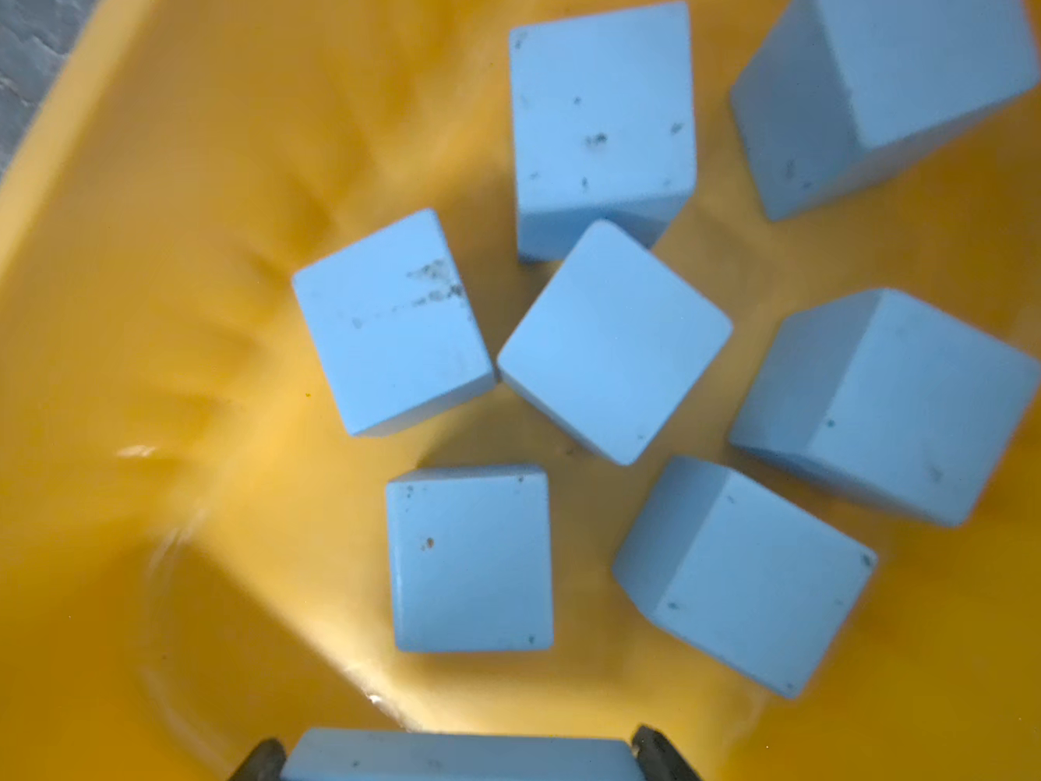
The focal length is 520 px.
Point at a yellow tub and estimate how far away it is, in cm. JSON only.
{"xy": [91, 593], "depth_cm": 12.2}
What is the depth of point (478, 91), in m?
0.118
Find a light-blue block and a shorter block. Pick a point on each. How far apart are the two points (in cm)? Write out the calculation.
Light-blue block: pixel (600, 73), depth ≈ 8.9 cm
Shorter block: pixel (886, 404), depth ≈ 8.9 cm
Gap across the image ≈ 7.2 cm
Depth gap = 8.9 - 8.9 = 0.0 cm
Total distance = √(gap across the image² + depth gap²) = √(7.2² + 0.0²) = 7.2 cm
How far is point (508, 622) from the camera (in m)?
0.097
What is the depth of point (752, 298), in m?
0.117
